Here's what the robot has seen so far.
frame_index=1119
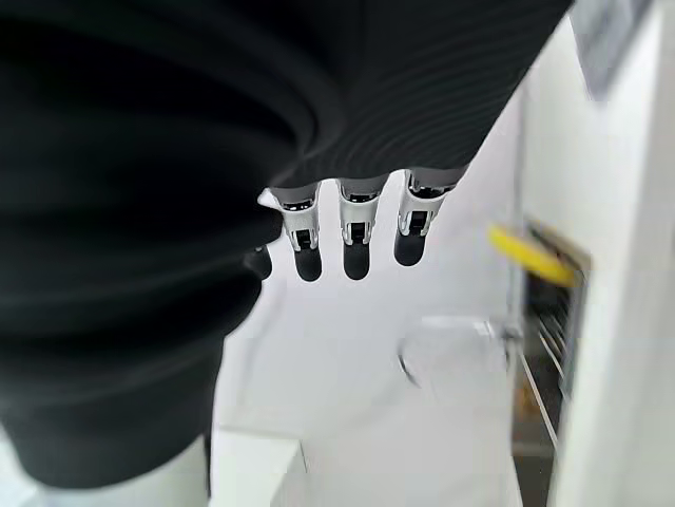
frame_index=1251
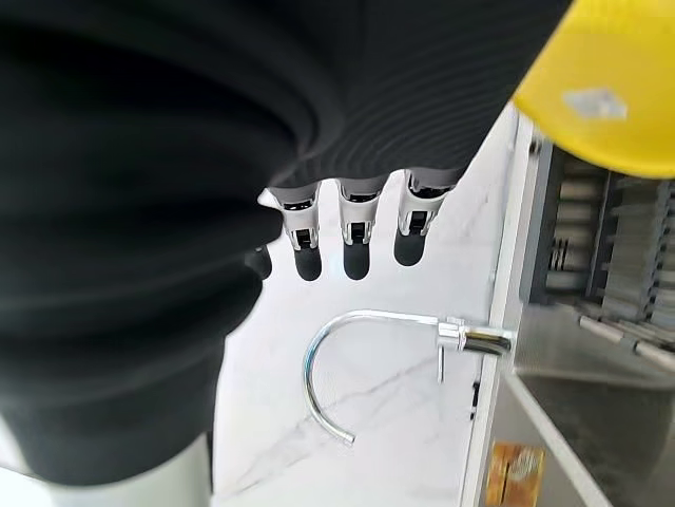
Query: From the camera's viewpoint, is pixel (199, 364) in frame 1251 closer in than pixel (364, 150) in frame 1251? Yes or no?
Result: yes
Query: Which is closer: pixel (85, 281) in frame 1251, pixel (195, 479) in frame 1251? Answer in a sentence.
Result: Pixel (85, 281) in frame 1251 is closer to the camera.
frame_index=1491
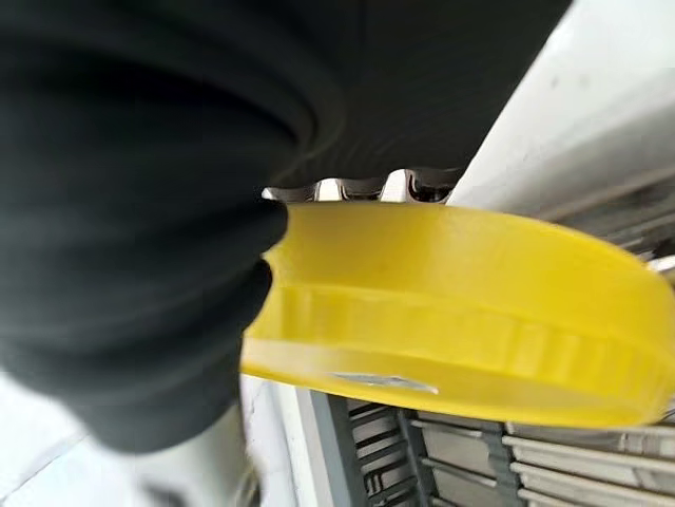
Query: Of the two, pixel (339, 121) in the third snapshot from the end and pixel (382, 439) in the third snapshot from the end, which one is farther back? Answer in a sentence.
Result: Pixel (382, 439) in the third snapshot from the end is further away.
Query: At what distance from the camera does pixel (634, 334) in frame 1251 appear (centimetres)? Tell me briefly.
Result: 28.6 centimetres, roughly.
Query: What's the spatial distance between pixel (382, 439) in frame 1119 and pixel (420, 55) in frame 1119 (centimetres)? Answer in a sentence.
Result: It comes to 101.0 centimetres.
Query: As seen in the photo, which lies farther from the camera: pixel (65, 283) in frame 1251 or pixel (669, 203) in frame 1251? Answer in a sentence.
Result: The farther one is pixel (669, 203) in frame 1251.
